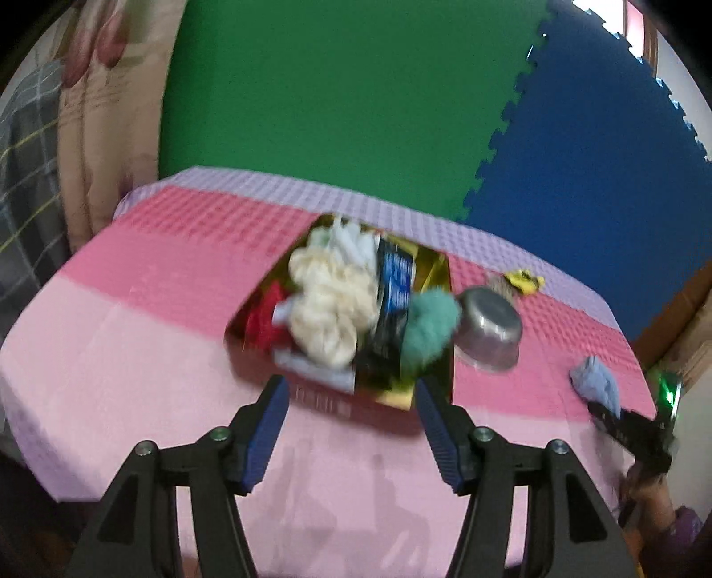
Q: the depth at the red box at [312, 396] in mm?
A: 204
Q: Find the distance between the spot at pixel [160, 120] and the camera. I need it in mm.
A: 410
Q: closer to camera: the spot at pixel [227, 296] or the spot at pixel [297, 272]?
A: spot at pixel [297, 272]
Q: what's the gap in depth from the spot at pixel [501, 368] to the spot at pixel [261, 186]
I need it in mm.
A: 204
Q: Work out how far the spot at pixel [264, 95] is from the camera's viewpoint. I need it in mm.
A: 426
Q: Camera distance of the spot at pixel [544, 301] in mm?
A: 449
